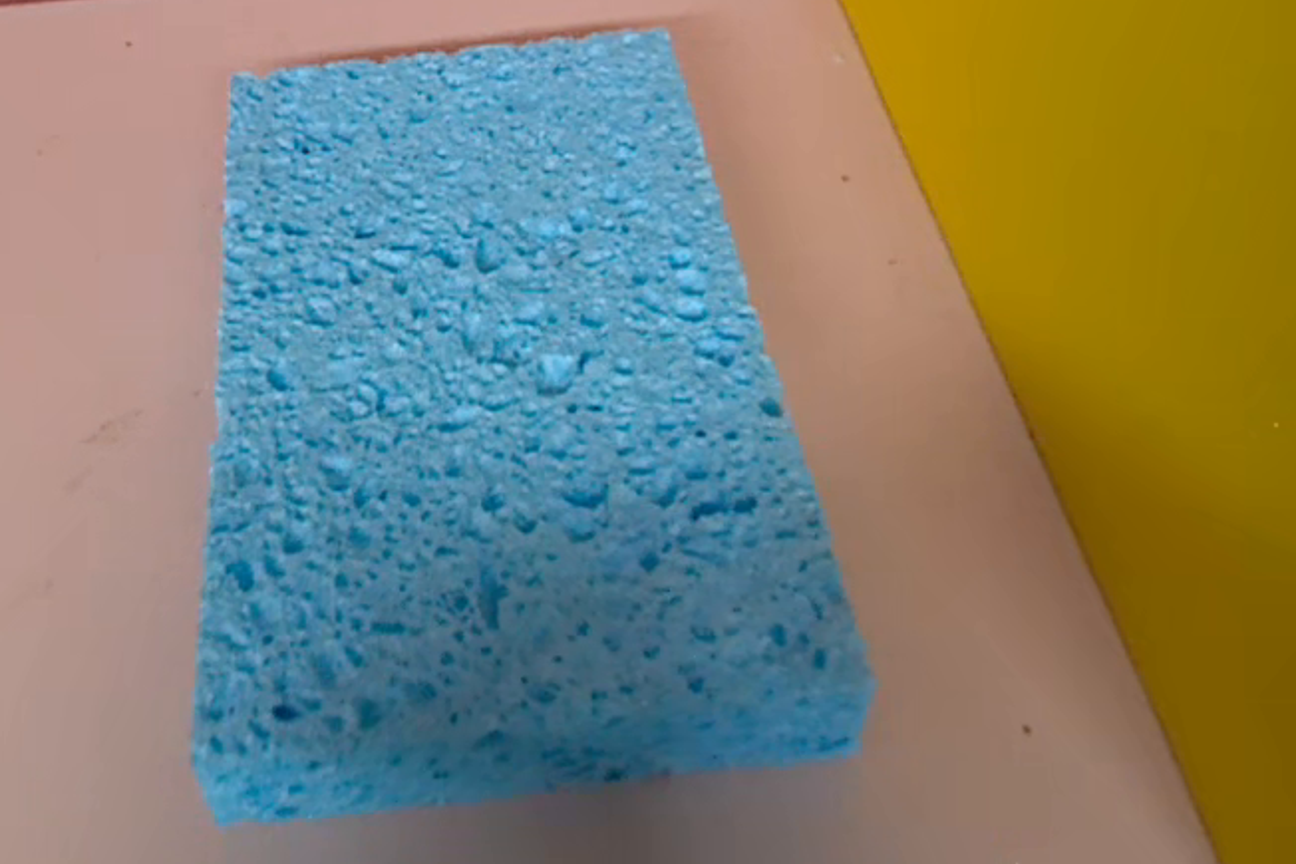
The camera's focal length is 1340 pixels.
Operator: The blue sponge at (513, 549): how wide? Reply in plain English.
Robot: Looks like 0.073 meters.
